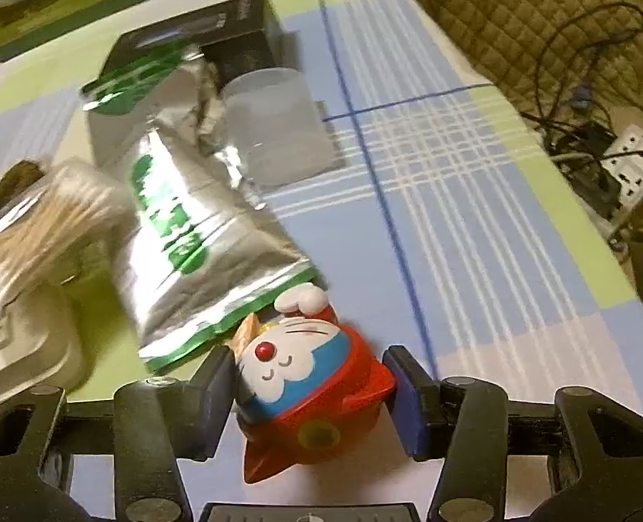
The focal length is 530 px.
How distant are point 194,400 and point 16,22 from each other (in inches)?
24.53

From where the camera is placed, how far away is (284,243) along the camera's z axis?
234 mm

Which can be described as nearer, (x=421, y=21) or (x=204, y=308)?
(x=204, y=308)

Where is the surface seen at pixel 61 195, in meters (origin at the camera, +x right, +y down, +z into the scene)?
(-0.119, -0.029, 0.224)

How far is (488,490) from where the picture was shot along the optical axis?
6.3 centimetres

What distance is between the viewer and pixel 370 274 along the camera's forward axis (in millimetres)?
235

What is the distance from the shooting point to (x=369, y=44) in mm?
370

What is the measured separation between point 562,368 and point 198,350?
0.485ft

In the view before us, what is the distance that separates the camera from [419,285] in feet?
0.736

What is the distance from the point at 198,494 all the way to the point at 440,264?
137 mm

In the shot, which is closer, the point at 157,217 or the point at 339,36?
the point at 157,217

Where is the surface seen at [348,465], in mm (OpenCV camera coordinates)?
(10, 72, 179)

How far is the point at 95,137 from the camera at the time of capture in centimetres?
28.4

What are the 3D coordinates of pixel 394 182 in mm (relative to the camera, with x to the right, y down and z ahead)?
(37, -40, 270)

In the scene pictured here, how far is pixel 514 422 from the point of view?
0.088 meters

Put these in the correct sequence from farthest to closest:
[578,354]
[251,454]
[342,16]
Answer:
[342,16], [578,354], [251,454]

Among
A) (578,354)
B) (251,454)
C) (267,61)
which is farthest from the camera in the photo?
(267,61)

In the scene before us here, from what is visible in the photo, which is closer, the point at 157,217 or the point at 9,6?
the point at 157,217

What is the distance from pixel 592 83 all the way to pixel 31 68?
79.6cm

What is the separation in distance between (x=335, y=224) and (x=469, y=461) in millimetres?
195

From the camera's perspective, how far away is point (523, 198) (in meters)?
0.244

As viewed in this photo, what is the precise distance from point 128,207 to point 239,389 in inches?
5.42

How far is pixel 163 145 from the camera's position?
9.68 inches
